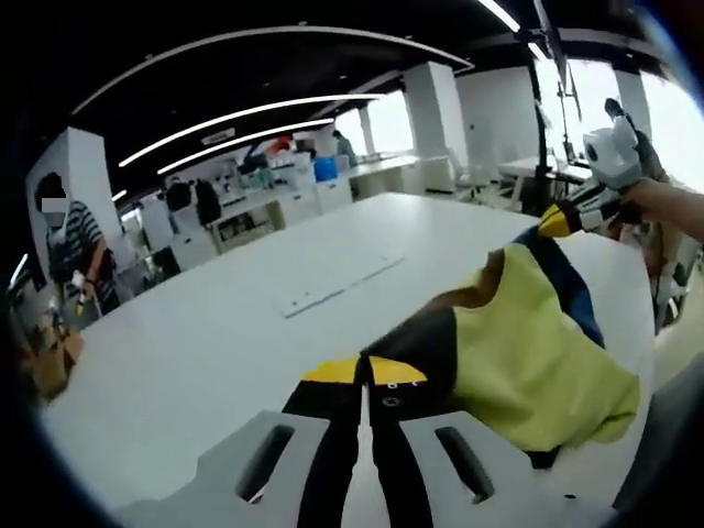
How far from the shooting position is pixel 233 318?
428mm

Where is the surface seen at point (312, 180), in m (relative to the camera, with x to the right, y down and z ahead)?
(-0.516, -0.832, 2.322)

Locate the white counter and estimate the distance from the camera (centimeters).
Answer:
(220, 330), 39.6 centimeters

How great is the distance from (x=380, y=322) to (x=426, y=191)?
315.2cm

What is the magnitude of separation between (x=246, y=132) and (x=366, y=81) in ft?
10.804

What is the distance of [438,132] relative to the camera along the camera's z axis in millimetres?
3466

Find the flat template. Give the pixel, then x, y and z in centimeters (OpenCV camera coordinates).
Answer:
[336, 286], at (-5.3, 5.4, 47.5)

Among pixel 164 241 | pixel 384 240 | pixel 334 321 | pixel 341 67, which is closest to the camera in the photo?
pixel 334 321

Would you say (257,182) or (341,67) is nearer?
(341,67)

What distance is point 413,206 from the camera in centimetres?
88.9

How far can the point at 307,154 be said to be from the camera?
2.237 metres

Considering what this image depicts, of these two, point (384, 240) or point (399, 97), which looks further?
point (399, 97)

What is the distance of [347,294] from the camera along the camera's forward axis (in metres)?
0.444

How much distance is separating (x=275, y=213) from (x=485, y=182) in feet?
9.793

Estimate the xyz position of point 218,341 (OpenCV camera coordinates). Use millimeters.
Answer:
(-275, 156, 366)

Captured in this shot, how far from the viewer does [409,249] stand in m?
0.565

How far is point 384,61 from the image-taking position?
3.098 m

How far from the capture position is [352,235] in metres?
0.716

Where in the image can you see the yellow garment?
(528, 352)

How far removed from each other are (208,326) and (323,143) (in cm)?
633.4
